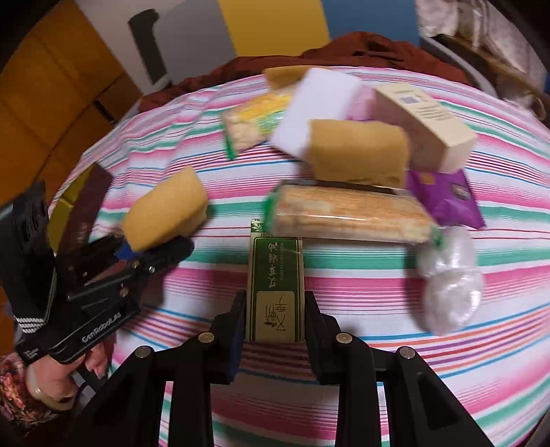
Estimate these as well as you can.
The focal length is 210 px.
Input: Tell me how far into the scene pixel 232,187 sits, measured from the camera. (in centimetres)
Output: 20 cm.
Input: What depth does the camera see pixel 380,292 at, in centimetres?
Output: 12 cm.
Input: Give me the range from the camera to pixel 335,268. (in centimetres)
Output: 14 cm.
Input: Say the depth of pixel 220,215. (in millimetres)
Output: 182 mm.
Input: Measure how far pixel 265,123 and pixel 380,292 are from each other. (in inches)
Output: 7 in.
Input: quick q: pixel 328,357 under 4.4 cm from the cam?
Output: No.
